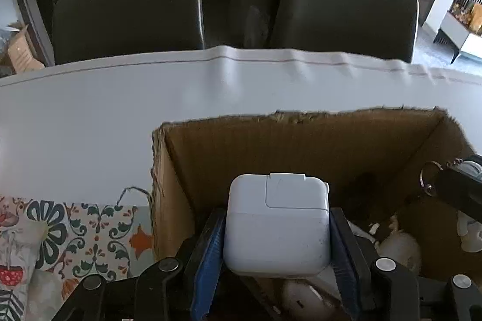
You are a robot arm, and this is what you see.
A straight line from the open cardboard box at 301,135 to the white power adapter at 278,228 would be 0.093 m long.
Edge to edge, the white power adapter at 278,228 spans 0.043 m.
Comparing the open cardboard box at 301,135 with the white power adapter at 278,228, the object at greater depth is the open cardboard box.
